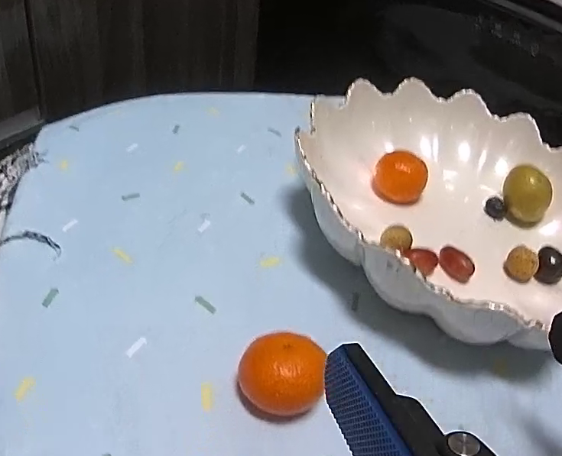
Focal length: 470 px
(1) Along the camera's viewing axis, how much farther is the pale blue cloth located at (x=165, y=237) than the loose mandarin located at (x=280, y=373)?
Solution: ~10.0 cm
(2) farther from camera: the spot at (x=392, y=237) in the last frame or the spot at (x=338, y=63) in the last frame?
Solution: The spot at (x=338, y=63) in the last frame
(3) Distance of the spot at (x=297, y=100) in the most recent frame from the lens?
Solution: ~51.4 cm
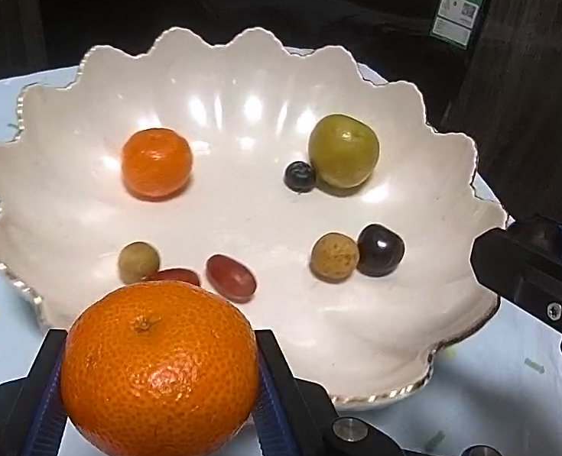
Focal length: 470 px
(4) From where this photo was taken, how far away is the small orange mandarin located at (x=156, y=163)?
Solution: ~27.0 cm
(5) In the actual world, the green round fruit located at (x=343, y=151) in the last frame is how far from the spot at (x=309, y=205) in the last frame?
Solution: ~4.2 cm
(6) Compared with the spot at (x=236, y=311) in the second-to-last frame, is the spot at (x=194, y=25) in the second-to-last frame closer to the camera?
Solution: No
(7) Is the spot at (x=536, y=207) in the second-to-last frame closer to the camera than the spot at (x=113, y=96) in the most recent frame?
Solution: No
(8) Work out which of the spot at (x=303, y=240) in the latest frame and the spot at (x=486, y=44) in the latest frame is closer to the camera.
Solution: The spot at (x=303, y=240) in the latest frame
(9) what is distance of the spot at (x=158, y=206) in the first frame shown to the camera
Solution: ~34.4 cm
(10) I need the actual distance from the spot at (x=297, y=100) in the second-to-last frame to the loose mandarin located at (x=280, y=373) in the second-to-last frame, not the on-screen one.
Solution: ~36.2 cm
